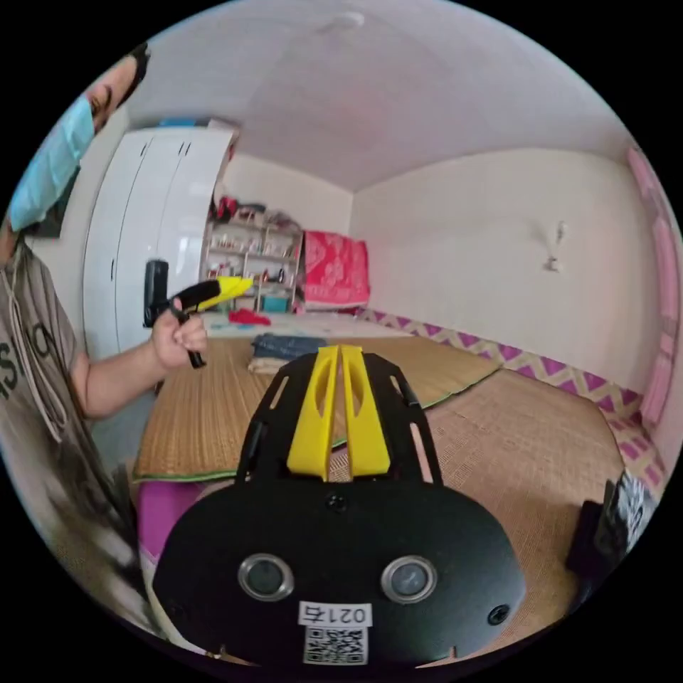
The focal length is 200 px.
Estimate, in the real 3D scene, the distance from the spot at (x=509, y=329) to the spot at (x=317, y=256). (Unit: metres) Roughly 2.97 m
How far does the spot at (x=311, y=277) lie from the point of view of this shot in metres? Roughly 3.23 m
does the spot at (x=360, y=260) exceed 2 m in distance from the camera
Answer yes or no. Yes
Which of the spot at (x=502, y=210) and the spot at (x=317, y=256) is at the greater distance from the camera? The spot at (x=317, y=256)
